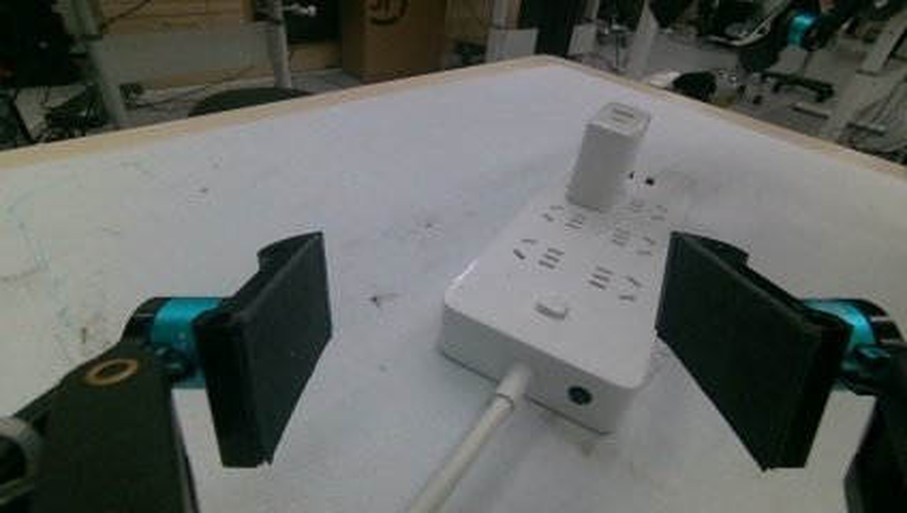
[request] Which object, the white charger block at (619, 122) or the power strip at (552, 302), has more distance to the camera?
A. the power strip
B. the white charger block
[reply] B. the white charger block
[request] What's the actual width across the white charger block at (619, 122)?
A. 18 mm
B. 29 mm
[reply] B. 29 mm
[request] Need to know how long the white charger block at (619, 122) is before moving on.
A. 31 mm
B. 62 mm
[reply] B. 62 mm
